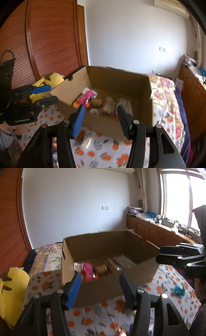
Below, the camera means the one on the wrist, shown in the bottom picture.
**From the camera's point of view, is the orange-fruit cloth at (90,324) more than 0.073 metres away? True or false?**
True.

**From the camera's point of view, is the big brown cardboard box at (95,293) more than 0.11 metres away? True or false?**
True.

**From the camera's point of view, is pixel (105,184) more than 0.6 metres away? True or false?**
True.

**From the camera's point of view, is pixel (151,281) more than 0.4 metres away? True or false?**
False.

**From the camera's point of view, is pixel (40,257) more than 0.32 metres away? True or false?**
True.

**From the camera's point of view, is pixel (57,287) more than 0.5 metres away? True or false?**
False.

